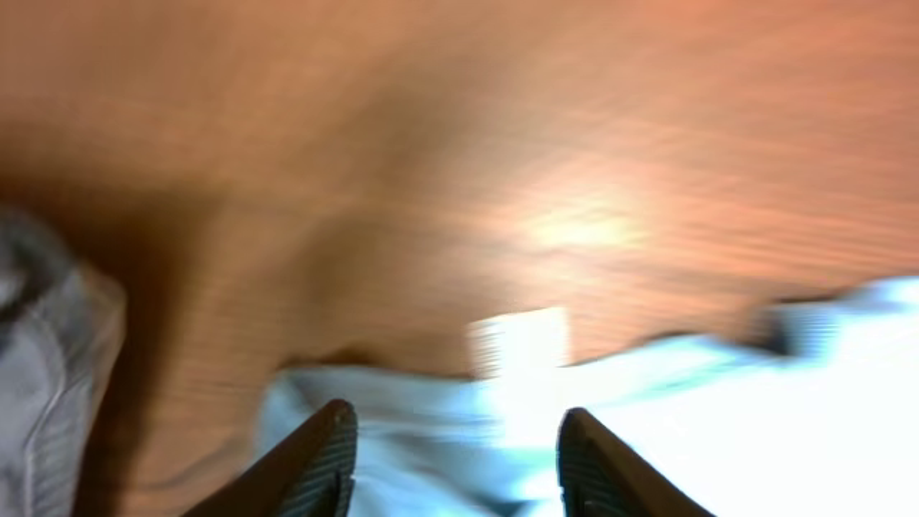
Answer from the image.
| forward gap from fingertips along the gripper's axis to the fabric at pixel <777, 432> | 0.063 m |
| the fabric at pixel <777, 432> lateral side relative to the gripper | right |
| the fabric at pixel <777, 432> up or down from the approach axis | down |
